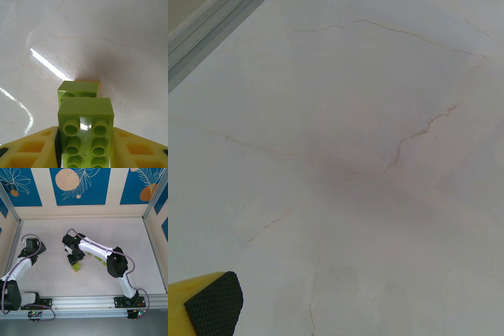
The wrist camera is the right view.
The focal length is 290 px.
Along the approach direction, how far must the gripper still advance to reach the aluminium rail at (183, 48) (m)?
Roughly 0.211 m.

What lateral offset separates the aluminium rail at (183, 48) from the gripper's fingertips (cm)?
It comes to 17.5 cm left.

